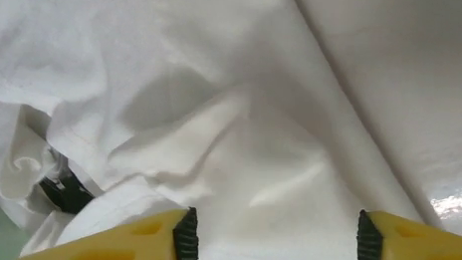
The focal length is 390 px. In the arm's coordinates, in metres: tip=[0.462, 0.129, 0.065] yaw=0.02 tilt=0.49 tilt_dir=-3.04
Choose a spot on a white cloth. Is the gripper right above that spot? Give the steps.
White cloth: at (125, 11)
Spot straight below the gripper: (344, 129)
Offset right in the picture ≈ -0.088 m
Offset up in the picture ≈ 0.028 m
Picture right, in the arm's axes = (cos(yaw), sin(yaw)) = (cos(0.02), sin(0.02)) = (1.000, 0.020)
Picture up, in the arm's axes = (-sin(yaw), cos(yaw)) = (-0.020, 1.000)
Move = offset right · picture right + offset up · picture up = -0.088 · (1.000, 0.020) + 0.028 · (-0.020, 1.000) = (-0.089, 0.026) m
New position = tip + move = (0.462, 0.129) + (-0.089, 0.026) = (0.373, 0.155) m
Distance to move = √((-0.089)² + 0.026²) = 0.093 m
Lined up (within 0.02 m)? 0.093 ≥ 0.02, so no
